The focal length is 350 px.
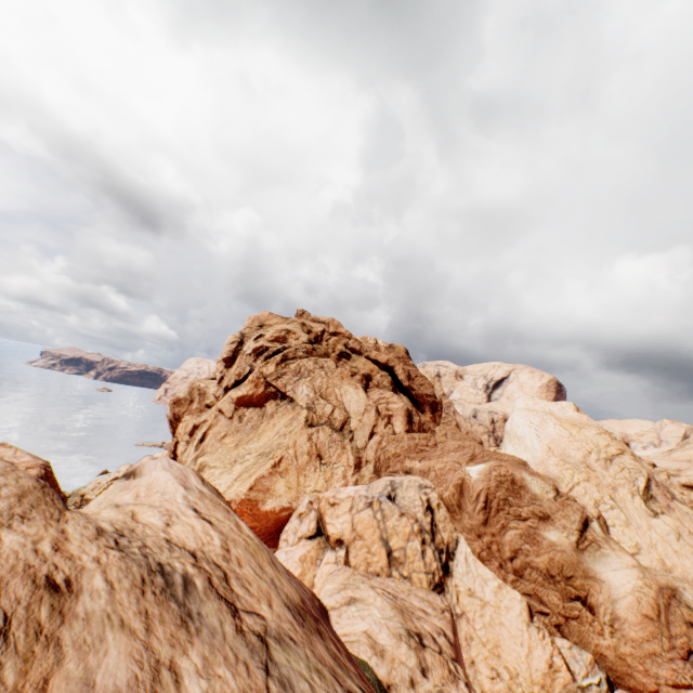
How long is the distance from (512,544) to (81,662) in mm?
28920

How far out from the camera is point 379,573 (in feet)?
79.6

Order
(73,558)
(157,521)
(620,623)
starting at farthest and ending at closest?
(620,623)
(157,521)
(73,558)

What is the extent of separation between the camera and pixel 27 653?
2094 mm

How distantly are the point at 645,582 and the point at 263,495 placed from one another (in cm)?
2809

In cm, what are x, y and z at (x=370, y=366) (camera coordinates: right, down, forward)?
(325, 267, 4622)

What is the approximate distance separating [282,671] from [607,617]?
1157 inches

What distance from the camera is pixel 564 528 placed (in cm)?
2469

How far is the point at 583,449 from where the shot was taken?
1275 inches

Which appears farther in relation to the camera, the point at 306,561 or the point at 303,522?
the point at 303,522

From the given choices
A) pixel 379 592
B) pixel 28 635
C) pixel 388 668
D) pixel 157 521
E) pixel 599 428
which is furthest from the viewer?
pixel 599 428

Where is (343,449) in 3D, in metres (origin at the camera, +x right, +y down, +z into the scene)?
(-0.28, 10.56, 35.38)

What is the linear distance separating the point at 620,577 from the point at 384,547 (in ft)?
50.7

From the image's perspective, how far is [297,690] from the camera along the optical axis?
2.86m

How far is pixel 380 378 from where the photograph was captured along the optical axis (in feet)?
151

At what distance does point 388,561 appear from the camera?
24.5 meters

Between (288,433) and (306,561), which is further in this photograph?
(288,433)

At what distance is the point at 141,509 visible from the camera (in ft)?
13.7

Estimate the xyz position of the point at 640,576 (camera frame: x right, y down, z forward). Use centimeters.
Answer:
(1920, 1502, 2262)

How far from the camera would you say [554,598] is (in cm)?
2298

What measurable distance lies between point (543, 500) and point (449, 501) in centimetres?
678

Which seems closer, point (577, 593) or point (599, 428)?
point (577, 593)

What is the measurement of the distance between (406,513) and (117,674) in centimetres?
2671
